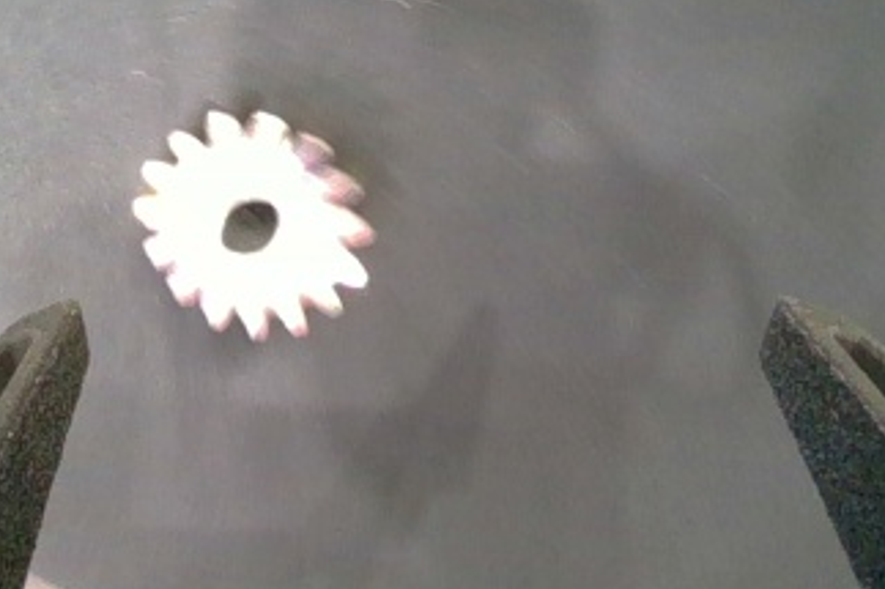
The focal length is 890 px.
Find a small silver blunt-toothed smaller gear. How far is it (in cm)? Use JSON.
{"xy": [261, 171], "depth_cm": 19.0}
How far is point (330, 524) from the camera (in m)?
0.27
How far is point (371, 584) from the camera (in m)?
0.28
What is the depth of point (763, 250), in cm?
22.3
